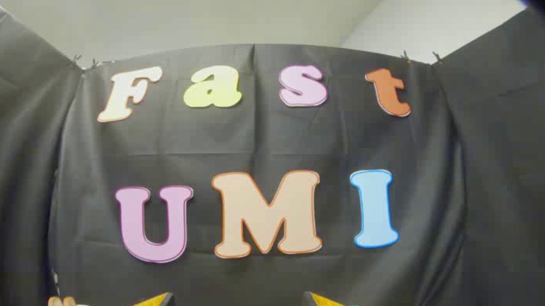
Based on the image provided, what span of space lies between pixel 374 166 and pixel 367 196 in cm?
14.1

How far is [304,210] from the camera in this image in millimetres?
839

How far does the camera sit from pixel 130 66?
1.143 meters

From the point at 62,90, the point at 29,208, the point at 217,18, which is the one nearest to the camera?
the point at 29,208

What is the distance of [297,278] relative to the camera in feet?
2.414

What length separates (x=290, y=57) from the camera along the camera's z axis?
3.865 ft

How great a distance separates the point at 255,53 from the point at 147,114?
0.611m

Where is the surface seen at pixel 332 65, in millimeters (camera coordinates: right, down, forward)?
(299, -506, 1171)

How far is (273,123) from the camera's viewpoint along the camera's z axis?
992 mm

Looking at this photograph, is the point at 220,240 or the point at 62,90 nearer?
the point at 220,240

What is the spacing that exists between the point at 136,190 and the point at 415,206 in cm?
106.9

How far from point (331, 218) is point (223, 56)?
971 mm

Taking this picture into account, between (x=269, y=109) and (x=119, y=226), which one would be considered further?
(x=269, y=109)

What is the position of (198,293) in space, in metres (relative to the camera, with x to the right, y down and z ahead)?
(-0.243, 0.530, 0.698)

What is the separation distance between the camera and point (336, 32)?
190.5cm

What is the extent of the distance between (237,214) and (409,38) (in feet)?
5.457

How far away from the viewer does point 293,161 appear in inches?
36.29

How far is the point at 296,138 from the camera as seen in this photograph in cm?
96.8

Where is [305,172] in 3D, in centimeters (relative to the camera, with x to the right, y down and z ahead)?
(11.8, 7.6, 90.1)

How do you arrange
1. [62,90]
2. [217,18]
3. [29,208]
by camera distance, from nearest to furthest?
1. [29,208]
2. [62,90]
3. [217,18]

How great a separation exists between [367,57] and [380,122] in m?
0.488

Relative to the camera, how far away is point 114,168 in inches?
34.55

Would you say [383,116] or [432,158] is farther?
[383,116]
